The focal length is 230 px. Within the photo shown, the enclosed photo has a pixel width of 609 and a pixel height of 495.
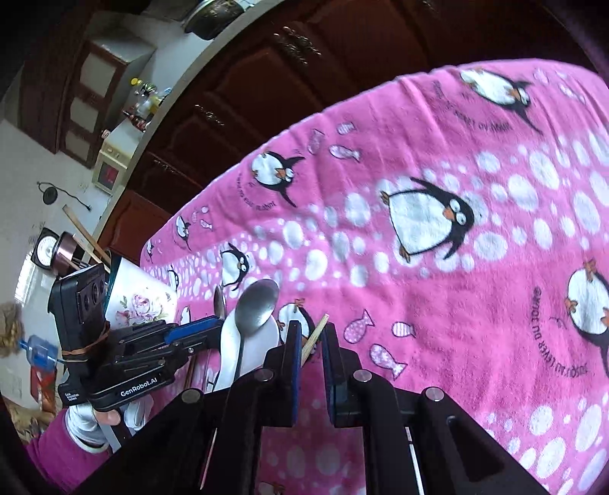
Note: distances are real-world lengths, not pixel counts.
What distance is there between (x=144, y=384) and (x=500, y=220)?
9.81 inches

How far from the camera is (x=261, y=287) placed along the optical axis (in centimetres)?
20.3

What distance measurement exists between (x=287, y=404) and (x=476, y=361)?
89 millimetres

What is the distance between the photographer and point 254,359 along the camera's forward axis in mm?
171

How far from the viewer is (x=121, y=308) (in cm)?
24.8

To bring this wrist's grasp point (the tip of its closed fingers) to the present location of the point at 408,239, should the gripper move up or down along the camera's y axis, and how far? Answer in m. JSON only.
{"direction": "up", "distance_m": 0.055}

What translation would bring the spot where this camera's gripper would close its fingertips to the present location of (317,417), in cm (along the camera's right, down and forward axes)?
(0.5, 5.4, -0.6)

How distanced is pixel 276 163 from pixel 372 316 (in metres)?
0.146

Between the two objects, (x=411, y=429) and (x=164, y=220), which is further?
(x=164, y=220)

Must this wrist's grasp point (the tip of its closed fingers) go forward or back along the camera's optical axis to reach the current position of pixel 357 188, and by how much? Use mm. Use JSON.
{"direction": "forward", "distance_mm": 24}

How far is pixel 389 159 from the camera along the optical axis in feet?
0.441

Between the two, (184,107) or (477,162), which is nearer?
(477,162)

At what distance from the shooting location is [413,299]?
0.121 metres

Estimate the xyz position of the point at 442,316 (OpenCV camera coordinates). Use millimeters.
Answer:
(70, 24, 106)

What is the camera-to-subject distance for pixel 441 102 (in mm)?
102

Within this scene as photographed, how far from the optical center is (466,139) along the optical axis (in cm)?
10.0

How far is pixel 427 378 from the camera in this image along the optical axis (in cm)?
9.7

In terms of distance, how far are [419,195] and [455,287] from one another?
5.9 centimetres

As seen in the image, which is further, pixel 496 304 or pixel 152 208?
pixel 152 208

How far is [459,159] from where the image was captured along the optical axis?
0.348 feet

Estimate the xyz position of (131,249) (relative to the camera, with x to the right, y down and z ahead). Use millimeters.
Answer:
(-991, -116, 1050)

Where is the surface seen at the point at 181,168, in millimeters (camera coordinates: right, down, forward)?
(-614, -498, 953)

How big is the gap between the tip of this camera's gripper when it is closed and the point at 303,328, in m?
0.030

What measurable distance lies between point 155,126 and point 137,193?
578 millimetres

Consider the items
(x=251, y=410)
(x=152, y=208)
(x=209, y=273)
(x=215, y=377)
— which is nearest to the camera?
(x=251, y=410)

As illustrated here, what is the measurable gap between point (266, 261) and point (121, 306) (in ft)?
0.756

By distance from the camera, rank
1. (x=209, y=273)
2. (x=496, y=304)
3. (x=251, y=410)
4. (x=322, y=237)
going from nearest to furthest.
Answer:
(x=251, y=410) < (x=496, y=304) < (x=322, y=237) < (x=209, y=273)
